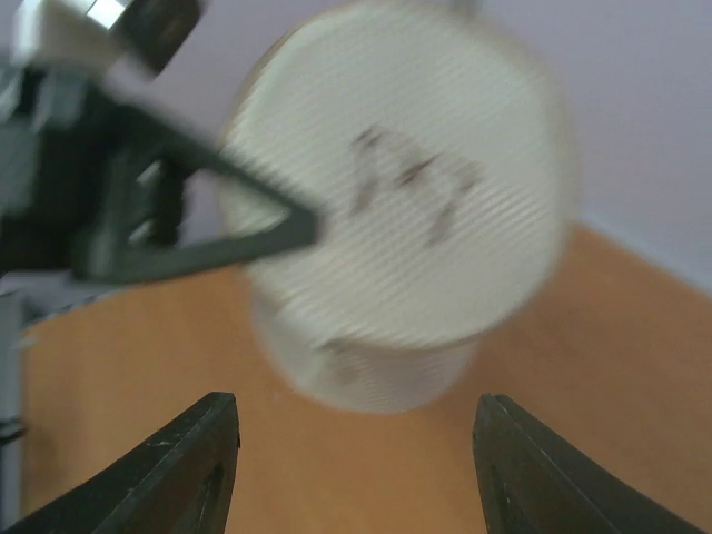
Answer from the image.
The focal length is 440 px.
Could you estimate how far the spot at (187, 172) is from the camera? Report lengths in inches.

about 7.0 in

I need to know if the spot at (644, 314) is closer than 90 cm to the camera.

yes

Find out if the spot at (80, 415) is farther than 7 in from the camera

yes

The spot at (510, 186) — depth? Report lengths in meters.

about 0.206 m

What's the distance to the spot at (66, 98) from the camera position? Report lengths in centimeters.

about 14.2 cm

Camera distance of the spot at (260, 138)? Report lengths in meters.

about 0.179 m

